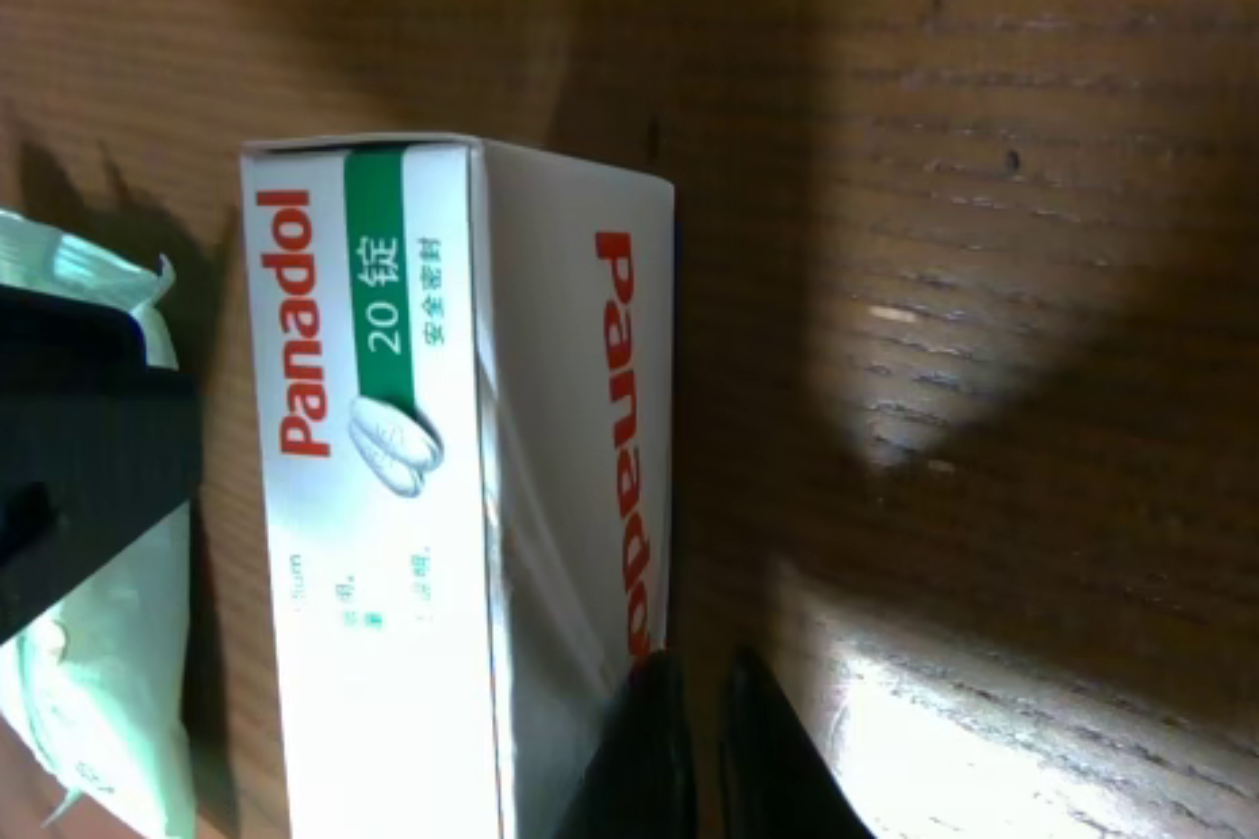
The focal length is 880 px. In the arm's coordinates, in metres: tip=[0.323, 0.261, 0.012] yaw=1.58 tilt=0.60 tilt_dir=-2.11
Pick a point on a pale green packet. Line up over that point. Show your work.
Pale green packet: pixel (85, 675)
Where the gripper would land: (680, 724)
Gap right in the picture ≈ -0.127 m
Gap up in the picture ≈ -0.025 m, ignoring height (the point only appears above the landing spot because of the viewpoint)
Picture right, in the arm's axes = (cos(yaw), sin(yaw)) = (cos(1.58), sin(1.58)) = (-0.009, 1.000)
Picture up, in the arm's axes = (-sin(yaw), cos(yaw)) = (-1.000, -0.009)
Move = gap right × picture right + gap up × picture up = -0.127 × (-0.009, 1.000) + (-0.025) × (-1.000, -0.009) = (0.026, -0.127) m
New position = tip + move = (0.323, 0.261) + (0.026, -0.127) = (0.349, 0.134) m
Distance to move = √(0.026² + (-0.127)²) = 0.130 m
Lined up before moving (within 0.02 m)? 0.130 ≥ 0.02, so no
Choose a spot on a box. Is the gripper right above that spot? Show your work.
Box: pixel (458, 258)
Where the gripper would land: (680, 724)
Gap right in the picture ≈ -0.004 m
Gap up in the picture ≈ 0.049 m
Picture right, in the arm's axes = (cos(yaw), sin(yaw)) = (cos(1.58), sin(1.58)) = (-0.009, 1.000)
Picture up, in the arm's axes = (-sin(yaw), cos(yaw)) = (-1.000, -0.009)
Move = gap right × picture right + gap up × picture up = -0.004 × (-0.009, 1.000) + 0.049 × (-1.000, -0.009) = (-0.049, -0.004) m
New position = tip + move = (0.323, 0.261) + (-0.049, -0.004) = (0.274, 0.257) m
Distance to move = √((-0.049)² + (-0.004)²) = 0.049 m
Lined up (within 0.02 m)? 0.049 ≥ 0.02, so no
